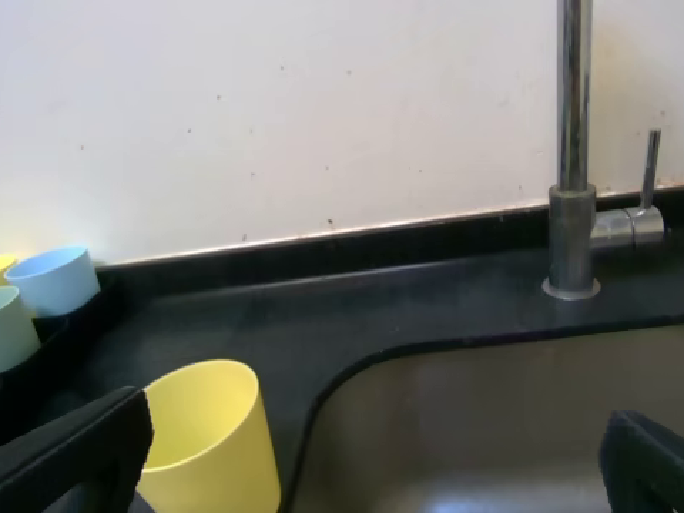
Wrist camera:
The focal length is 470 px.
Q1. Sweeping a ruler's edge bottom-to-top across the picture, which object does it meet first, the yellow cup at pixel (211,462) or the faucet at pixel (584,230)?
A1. the yellow cup

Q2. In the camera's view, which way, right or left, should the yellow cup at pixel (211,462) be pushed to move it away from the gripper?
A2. left

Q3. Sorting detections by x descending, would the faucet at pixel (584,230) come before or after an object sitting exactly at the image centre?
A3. before

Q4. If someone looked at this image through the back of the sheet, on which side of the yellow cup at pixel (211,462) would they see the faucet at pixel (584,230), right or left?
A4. left

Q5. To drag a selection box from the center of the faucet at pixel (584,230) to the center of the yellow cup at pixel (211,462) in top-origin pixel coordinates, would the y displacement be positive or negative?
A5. positive

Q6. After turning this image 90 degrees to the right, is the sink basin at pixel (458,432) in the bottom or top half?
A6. bottom

